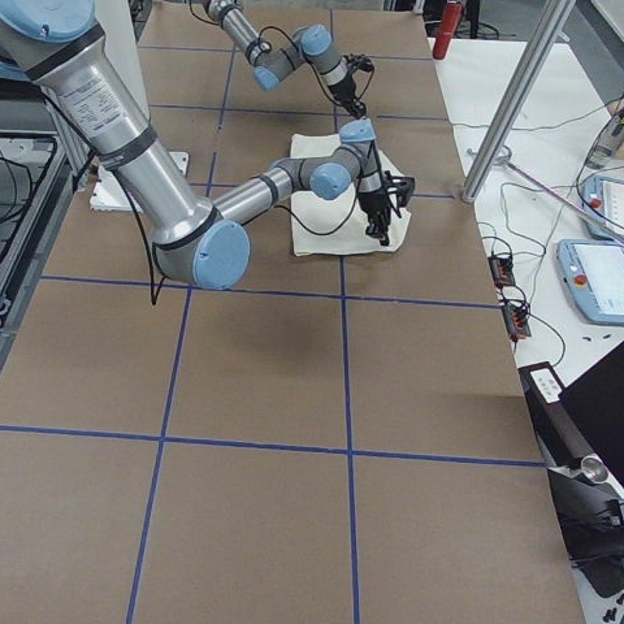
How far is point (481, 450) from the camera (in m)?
1.012
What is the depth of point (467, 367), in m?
1.126
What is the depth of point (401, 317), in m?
1.207
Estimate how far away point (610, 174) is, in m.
1.686
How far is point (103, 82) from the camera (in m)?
0.622
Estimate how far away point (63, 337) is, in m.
1.171
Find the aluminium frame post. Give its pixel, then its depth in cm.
(550, 24), 101.6 cm
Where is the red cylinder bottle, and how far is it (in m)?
(450, 21), 1.983 m
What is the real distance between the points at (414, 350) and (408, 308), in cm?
12.2
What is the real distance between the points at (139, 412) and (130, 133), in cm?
62.6
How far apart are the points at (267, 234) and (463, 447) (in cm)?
73.5
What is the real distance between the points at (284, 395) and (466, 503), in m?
0.421
